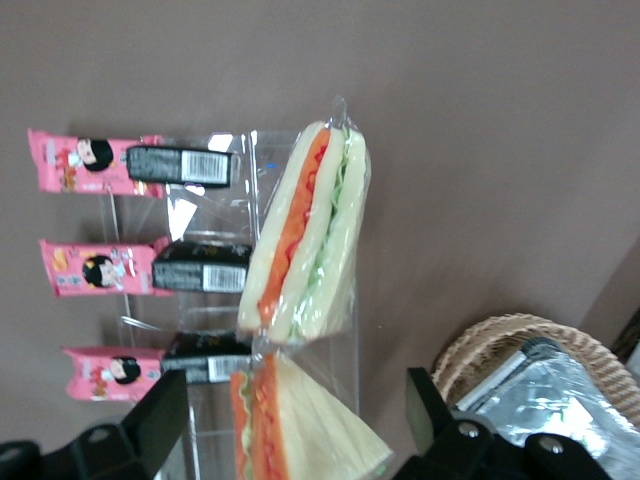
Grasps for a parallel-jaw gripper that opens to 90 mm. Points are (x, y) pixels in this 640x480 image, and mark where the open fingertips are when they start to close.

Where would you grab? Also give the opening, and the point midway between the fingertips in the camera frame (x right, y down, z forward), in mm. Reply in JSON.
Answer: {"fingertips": [[230, 260], [361, 276]], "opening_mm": 77, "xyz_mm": [-16, 17, 227]}

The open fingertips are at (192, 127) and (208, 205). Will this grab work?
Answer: Yes

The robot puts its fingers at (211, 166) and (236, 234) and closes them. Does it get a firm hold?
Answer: No

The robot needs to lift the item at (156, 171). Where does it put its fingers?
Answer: [[191, 197], [192, 133]]

